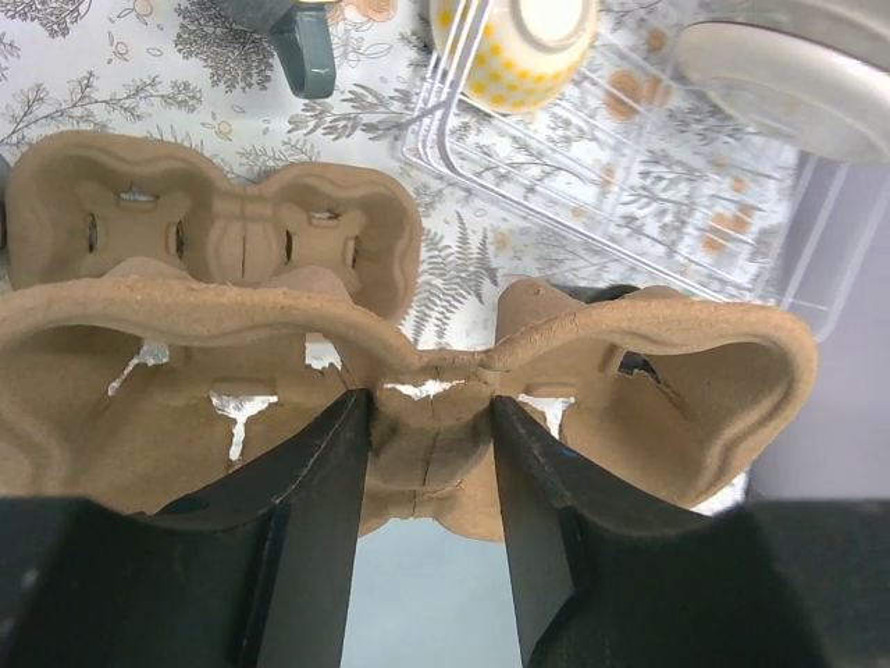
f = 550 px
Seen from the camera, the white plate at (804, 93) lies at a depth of 34 cm.
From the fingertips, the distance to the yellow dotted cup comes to 28 cm.
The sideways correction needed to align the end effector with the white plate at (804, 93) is 23 cm to the right.
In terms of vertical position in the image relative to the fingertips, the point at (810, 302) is further up.
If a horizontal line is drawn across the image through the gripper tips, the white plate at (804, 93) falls above it.
